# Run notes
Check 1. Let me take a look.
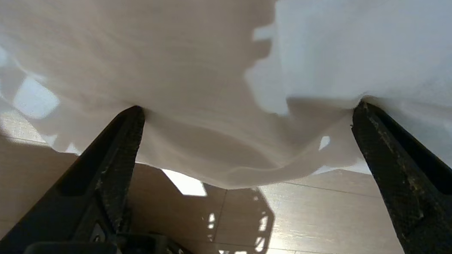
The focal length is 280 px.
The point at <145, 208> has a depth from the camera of 713 mm.
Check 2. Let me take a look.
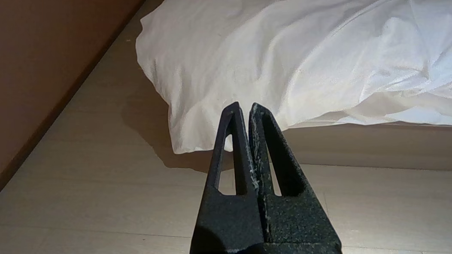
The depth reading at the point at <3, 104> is 1033 mm.
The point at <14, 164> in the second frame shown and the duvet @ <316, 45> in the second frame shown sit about 1184 mm from each other.
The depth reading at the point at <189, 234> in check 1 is 751 mm.
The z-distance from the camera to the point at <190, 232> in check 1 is 750 mm.
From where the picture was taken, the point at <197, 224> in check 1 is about 747 mm away.
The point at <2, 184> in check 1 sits 649 mm from the camera.
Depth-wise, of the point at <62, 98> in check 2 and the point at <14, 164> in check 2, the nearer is the point at <14, 164> in check 2.
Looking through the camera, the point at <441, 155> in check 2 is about 1022 mm away.
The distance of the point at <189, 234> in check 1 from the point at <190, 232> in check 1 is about 7 mm.
